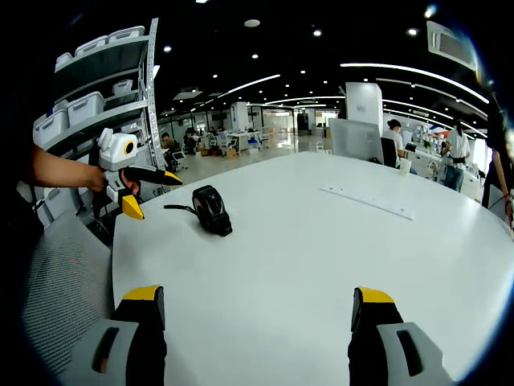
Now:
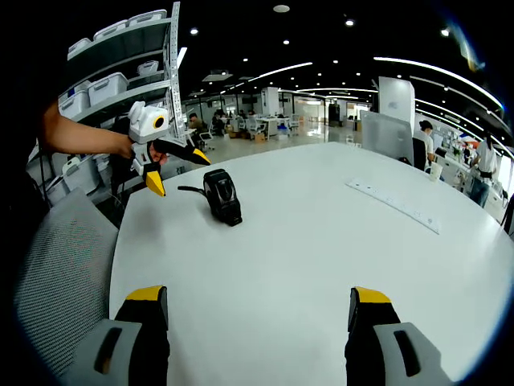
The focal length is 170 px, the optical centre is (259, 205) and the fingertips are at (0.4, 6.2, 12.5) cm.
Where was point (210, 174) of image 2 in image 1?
[199, 191]
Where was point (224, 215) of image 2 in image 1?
[215, 227]
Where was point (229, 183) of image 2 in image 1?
[218, 197]
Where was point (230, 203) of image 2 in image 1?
[220, 216]
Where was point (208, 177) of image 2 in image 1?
[197, 193]
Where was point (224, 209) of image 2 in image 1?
[215, 221]
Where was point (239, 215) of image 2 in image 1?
[229, 226]
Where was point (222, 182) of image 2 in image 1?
[212, 197]
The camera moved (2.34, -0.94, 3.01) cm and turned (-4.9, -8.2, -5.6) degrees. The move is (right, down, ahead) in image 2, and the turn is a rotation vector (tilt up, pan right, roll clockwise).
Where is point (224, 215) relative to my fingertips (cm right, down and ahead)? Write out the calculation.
Match in image 1: (215, 227)
Lens distortion: small
Without the rotation = (215, 227) rotated by (4.9, 8.2, 5.6) degrees = (239, 209)
Parallax in x = 239 - 224 = 15 px
Pixels from centre = 239 - 259 = -20 px
Depth = (focal length * move right - pixels from centre * move ahead) / parallax = (170 * 2.34 - (-20) * 3.01) / 15 = (397.8 - (-60.2)) / 15 = 458 / 15 = 30.5 cm
Right of the camera: about -6.3 cm
Down from the camera: about 2.0 cm
From the fingertips = (right, down, depth) - fingertips = (-6.3, 2.0, 30.5) - (0.4, 6.2, 12.5) = (-6.7, -4.2, 18.0) cm
Between the fingers? no
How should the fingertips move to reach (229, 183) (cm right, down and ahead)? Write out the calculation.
Match in image 1: (218, 197)
Lens distortion: small
Without the rotation = (218, 197) rotated by (4.9, 8.2, 5.6) degrees = (244, 180)
Parallax in x = 244 - 229 = 15 px
Pixels from centre = 244 - 259 = -15 px
Depth = (focal length * move right - pixels from centre * move ahead) / parallax = (170 * 2.34 - (-15) * 3.01) / 15 = (397.8 - (-45.15)) / 15 = 442.95 / 15 = 29.5 cm
Right of the camera: about -5.3 cm
Down from the camera: about -3.7 cm
From the fingertips = (right, down, depth) - fingertips = (-5.3, -3.7, 29.5) - (0.4, 6.2, 12.5) = (-5.7, -9.9, 17.0) cm
Between the fingers? no
